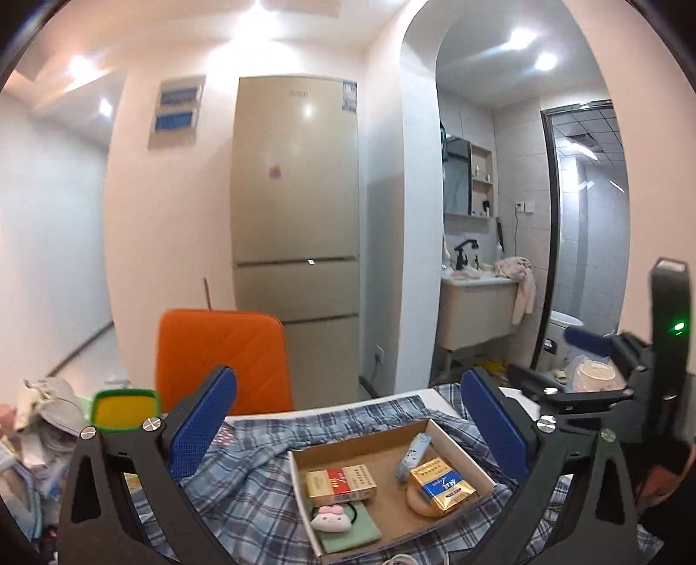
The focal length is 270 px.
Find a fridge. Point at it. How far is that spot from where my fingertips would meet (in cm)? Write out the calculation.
Where the fingertips would meet: pixel (345, 359), depth ≈ 13.1 cm
Fridge: pixel (293, 187), depth ≈ 96.5 cm
Ahead = object depth - fingertip depth = 96.5 - 13.1 = 83.4 cm
Right of the fingertips ≈ -20.2 cm
Down from the fingertips ≈ -43.1 cm
Distance = sqrt(ahead^2 + right^2 + down^2) = sqrt(83.4^2 + (-20.2)^2 + (-43.1)^2) = 96.0 cm
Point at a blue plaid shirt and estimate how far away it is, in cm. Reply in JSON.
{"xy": [240, 489], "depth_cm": 27.9}
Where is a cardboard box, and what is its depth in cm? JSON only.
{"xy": [383, 450], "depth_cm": 38.3}
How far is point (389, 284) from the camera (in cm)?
142.6
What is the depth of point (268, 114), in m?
0.86
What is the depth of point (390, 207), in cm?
134.1
